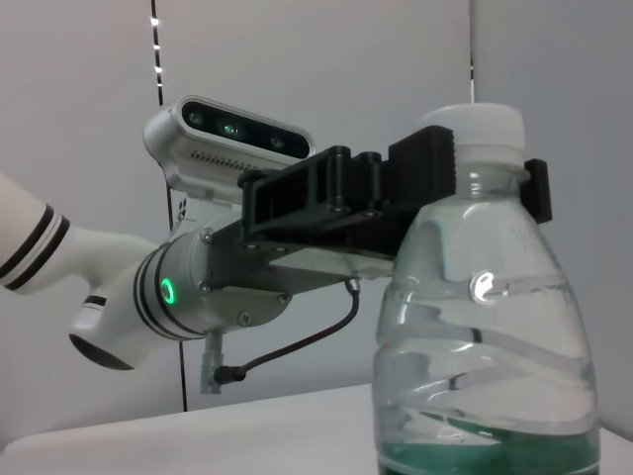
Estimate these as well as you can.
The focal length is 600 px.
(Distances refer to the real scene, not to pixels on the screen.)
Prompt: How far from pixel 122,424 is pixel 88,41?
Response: Looks like 43.7 centimetres.

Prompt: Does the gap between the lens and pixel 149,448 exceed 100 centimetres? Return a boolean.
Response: False

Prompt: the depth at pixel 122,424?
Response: Maybe 69.5 centimetres.

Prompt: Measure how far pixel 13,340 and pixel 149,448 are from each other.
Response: I get 20.1 centimetres.

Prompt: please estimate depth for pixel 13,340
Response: 67.1 centimetres, roughly.

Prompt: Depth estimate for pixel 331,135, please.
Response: Roughly 76.0 centimetres from the viewpoint.

